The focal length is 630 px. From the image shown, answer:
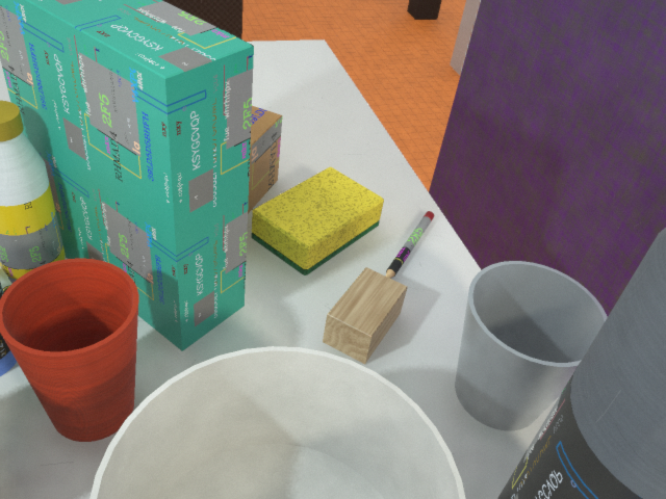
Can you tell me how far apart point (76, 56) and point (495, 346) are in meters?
0.296

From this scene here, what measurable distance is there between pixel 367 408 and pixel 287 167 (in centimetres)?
33.9

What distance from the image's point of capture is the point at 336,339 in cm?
46.8

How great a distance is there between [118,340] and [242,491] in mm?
121

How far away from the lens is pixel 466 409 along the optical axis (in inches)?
17.57

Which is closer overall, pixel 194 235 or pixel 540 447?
pixel 540 447

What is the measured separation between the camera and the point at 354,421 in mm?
373

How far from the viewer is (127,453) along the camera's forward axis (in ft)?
1.021

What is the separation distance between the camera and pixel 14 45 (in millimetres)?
397

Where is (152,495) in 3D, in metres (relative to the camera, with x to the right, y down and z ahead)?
(-0.103, 0.140, 0.360)

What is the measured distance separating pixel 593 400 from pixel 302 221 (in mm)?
320

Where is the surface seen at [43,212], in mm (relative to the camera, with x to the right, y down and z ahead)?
(-203, -26, 444)

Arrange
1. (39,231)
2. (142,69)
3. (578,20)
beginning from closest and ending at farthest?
(142,69) < (39,231) < (578,20)

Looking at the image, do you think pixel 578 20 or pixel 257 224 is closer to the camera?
pixel 257 224

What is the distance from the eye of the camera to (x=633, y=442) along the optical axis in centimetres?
23.3

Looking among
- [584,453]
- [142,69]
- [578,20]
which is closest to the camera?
[584,453]

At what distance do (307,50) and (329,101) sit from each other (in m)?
0.136

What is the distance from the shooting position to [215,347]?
1.520ft

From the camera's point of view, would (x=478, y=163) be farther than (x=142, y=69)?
Yes

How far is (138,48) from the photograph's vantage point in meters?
0.334

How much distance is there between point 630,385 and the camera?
22.9cm

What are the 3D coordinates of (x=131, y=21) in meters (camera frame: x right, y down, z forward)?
(-0.114, -0.129, 0.357)

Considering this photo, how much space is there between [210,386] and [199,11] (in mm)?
1927
